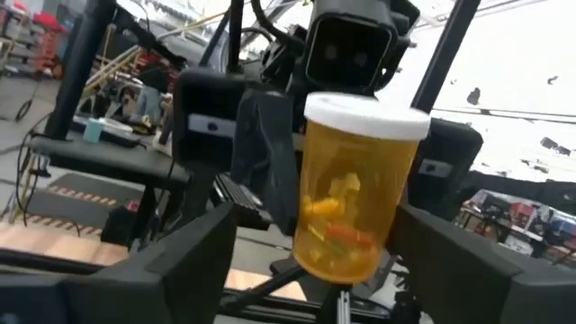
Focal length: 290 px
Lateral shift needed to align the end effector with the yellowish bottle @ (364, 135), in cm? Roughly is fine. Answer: right: 1 centimetre
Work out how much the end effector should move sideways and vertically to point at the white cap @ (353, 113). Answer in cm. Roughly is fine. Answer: right: 1 centimetre; up: 4 centimetres
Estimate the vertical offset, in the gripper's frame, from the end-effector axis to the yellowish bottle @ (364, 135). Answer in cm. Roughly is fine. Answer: up: 3 centimetres
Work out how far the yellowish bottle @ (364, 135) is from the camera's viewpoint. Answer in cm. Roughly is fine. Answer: 8 centimetres
